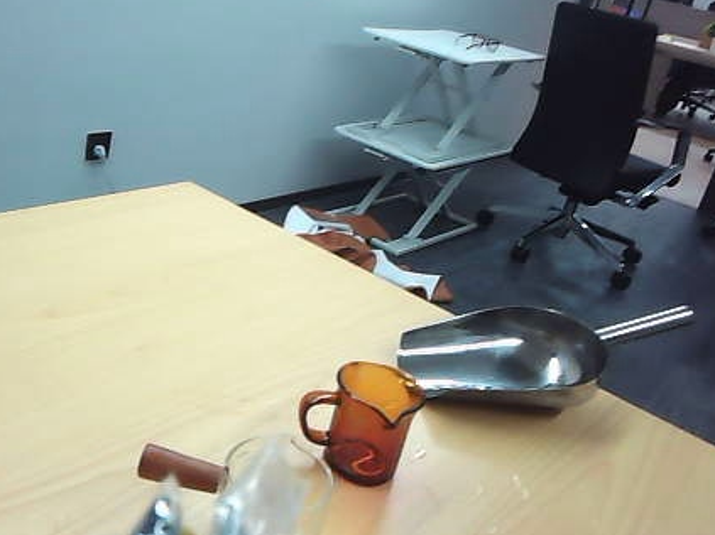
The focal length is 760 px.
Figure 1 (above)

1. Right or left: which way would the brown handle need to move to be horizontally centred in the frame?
right
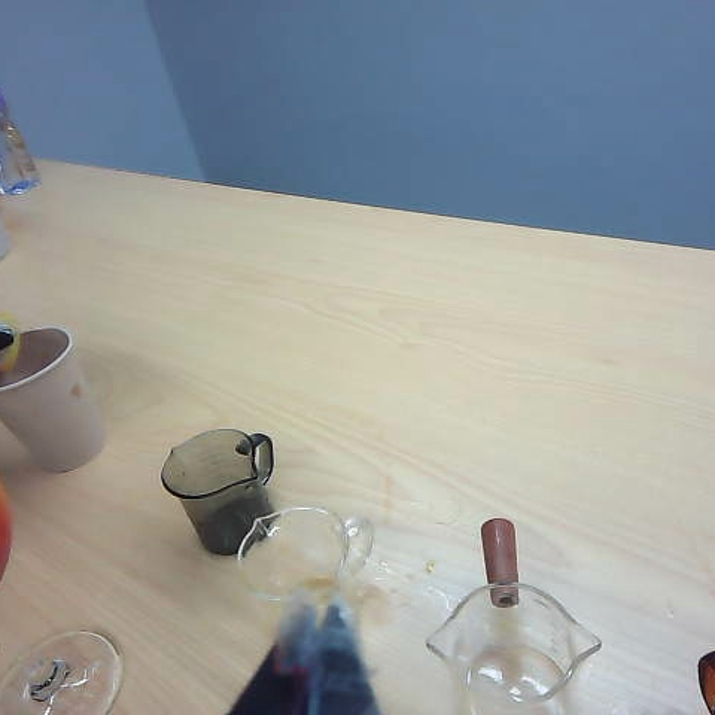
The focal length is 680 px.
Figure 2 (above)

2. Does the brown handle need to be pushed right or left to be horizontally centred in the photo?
left
